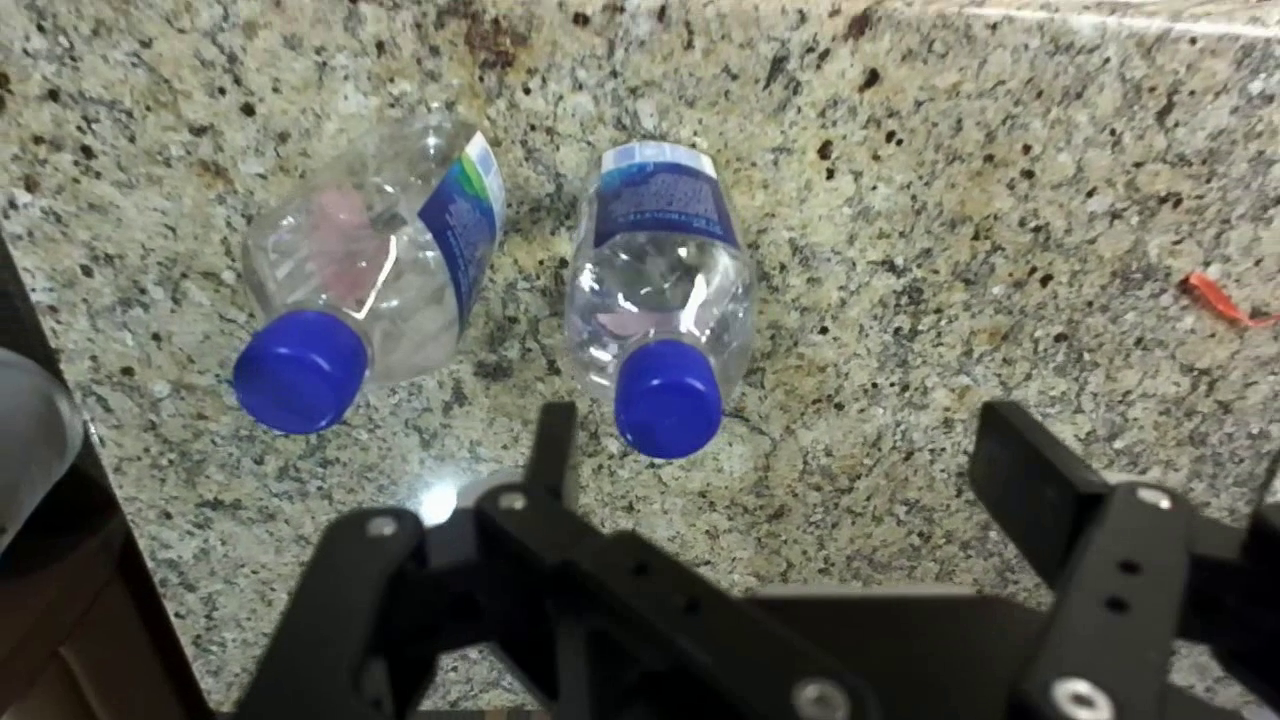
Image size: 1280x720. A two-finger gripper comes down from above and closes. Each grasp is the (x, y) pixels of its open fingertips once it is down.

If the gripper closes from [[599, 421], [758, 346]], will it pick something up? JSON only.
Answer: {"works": true}

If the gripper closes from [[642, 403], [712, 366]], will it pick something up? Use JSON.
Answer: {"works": false, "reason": "too_narrow"}

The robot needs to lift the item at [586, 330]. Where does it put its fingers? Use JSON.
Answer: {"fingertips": [[541, 344], [777, 385]]}

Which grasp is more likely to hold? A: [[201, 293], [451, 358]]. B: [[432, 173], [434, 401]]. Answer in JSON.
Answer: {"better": "A", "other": "slips"}

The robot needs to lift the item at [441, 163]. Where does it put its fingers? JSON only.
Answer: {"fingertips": [[204, 263], [445, 389]]}

